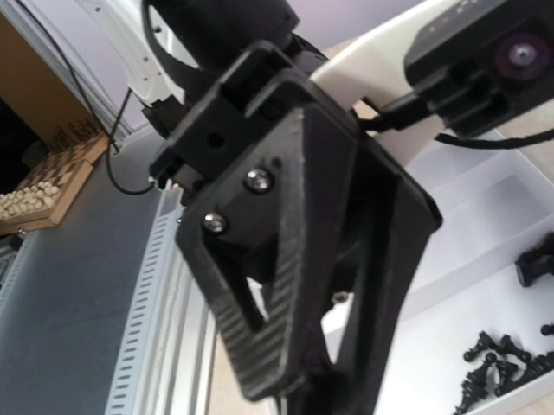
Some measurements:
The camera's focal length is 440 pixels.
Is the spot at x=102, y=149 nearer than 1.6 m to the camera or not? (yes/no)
Yes
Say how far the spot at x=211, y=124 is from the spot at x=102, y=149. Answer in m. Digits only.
0.845
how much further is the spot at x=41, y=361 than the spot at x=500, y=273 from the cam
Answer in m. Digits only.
0.214
